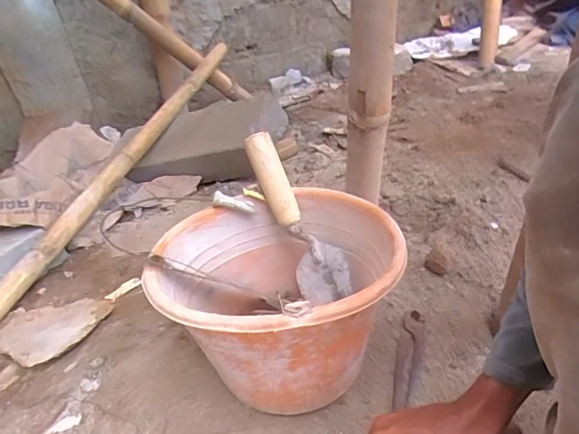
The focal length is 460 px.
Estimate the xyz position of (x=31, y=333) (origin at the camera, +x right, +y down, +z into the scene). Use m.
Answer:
(-0.484, 0.223, 0.876)

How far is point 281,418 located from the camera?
54.2 centimetres

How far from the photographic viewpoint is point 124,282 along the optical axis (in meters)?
0.98

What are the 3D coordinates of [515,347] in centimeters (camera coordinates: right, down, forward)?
(19.9, 11.5, 38.3)

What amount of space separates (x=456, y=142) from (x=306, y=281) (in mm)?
814

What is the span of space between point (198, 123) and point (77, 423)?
0.90m

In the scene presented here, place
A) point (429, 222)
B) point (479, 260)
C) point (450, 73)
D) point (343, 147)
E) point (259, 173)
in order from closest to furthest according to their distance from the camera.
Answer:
point (259, 173) < point (479, 260) < point (429, 222) < point (343, 147) < point (450, 73)

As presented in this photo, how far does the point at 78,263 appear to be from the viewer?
1.15 m

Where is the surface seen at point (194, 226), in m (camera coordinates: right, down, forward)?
(-0.118, 0.015, 0.592)

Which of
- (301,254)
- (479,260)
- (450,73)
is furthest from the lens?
(450,73)

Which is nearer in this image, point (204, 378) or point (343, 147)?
point (204, 378)

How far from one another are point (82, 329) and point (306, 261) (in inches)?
18.52

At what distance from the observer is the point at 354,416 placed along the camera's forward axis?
1.766ft

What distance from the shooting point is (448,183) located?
1009 millimetres

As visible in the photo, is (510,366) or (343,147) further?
(343,147)

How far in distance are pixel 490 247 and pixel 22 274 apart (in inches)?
37.59

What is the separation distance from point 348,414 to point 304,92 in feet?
5.43

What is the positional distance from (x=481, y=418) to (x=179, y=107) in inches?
52.35

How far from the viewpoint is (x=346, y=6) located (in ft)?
6.69

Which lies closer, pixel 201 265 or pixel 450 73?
pixel 201 265

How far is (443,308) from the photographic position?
0.68m

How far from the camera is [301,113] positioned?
1.85 m

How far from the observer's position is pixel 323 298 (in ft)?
2.00
